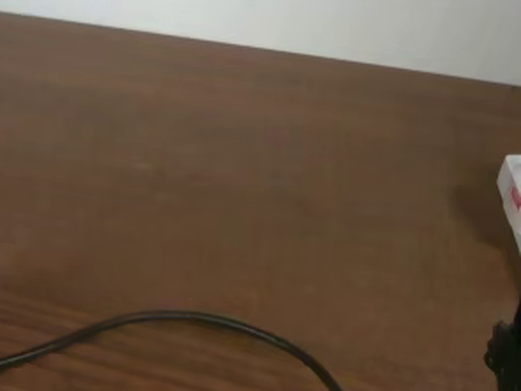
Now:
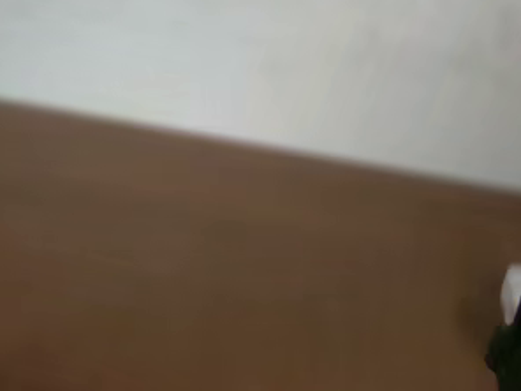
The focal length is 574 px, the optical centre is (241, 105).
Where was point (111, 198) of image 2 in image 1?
[88, 99]
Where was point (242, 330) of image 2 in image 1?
[227, 221]
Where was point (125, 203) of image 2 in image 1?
[103, 104]
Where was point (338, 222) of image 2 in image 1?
[328, 118]
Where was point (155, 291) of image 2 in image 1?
[136, 187]
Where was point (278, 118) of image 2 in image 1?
[264, 17]
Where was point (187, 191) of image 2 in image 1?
[168, 91]
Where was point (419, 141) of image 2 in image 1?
[412, 36]
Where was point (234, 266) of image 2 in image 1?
[219, 161]
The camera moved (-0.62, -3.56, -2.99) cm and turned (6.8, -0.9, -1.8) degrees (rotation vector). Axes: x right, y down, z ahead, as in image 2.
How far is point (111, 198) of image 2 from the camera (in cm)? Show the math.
Match in image 1: (88, 99)
Lens distortion: small
Without the rotation = (88, 99) rotated by (-6.8, 0.9, 1.8) degrees = (96, 163)
Disparity in y = 163 - 198 = -35 px
Pixels from centre = 163 - 105 = 58 px
Depth = (focal length * move down - pixels from centre * move ahead) / disparity = (574 * (-3.56) - 58 * (-2.99)) / (-35) = (-2043.44 - (-173.42)) / (-35) = -1870.02 / (-35) = 53.4 cm
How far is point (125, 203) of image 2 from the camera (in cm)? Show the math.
Match in image 1: (103, 104)
Lens distortion: small
Without the rotation = (103, 104) rotated by (-6.8, 0.9, 1.8) degrees = (111, 168)
Disparity in y = 168 - 203 = -35 px
Pixels from centre = 168 - 105 = 63 px
Depth = (focal length * move down - pixels from centre * move ahead) / disparity = (574 * (-3.56) - 63 * (-2.99)) / (-35) = (-2043.44 - (-188.37)) / (-35) = -1855.07 / (-35) = 53.0 cm
